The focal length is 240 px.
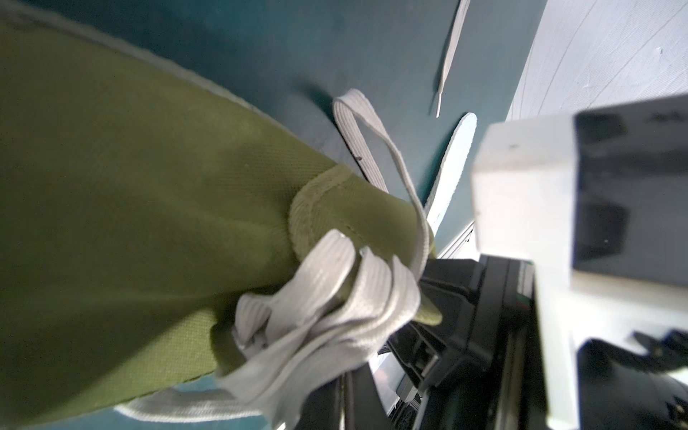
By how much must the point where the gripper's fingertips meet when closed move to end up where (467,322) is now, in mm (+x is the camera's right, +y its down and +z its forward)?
(58, -1, 16)

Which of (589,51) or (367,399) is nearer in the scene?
(367,399)

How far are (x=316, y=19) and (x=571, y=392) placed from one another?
0.163 meters

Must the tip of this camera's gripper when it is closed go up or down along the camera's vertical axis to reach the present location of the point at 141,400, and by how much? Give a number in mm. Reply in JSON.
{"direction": "down", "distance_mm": 27}

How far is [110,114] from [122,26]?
25 millimetres

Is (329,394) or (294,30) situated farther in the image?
(294,30)

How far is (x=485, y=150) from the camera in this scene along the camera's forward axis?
6.7 cm

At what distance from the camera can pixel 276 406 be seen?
0.075m

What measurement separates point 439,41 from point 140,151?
0.706 feet

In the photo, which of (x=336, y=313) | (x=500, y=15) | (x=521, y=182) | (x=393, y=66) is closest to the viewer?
(x=521, y=182)

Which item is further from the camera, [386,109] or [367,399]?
[386,109]

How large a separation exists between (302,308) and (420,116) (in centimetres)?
19.4

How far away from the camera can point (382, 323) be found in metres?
0.081

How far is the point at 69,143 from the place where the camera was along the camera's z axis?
68 millimetres

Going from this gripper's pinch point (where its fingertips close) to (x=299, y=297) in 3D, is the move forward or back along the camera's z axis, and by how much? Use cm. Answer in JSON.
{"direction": "back", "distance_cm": 1.7}

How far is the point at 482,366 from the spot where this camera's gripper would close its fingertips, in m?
0.063

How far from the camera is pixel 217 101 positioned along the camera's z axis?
92 millimetres

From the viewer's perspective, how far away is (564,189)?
0.052 metres

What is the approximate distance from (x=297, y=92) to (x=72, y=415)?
0.484 feet

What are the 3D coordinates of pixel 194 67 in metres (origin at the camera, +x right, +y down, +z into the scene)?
(-0.053, -0.048, 0.088)

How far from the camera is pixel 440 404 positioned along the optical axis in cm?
11.6

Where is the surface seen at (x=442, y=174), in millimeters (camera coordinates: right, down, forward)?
(126, -40, 298)

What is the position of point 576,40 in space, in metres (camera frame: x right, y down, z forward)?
(0.401, -0.267, 0.408)

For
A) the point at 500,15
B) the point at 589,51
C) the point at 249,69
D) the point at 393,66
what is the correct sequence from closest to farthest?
the point at 249,69 < the point at 393,66 < the point at 500,15 < the point at 589,51

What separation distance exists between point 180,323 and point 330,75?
0.127m

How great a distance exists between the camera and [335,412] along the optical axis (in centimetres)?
6.0

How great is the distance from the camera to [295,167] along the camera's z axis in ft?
0.372
